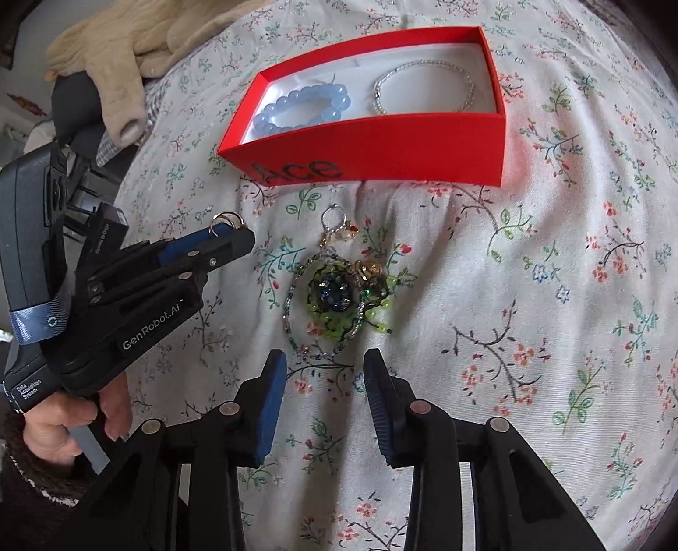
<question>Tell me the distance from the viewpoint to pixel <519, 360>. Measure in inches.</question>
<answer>4 in</answer>
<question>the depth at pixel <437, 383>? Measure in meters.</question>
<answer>0.11 m</answer>
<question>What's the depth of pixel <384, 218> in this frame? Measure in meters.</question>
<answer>0.15 m</answer>
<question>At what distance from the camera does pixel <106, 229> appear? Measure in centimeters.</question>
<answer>30 cm</answer>
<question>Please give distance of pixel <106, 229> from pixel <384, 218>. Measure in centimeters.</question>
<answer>42 cm</answer>
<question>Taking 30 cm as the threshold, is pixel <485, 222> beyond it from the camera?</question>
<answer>no</answer>
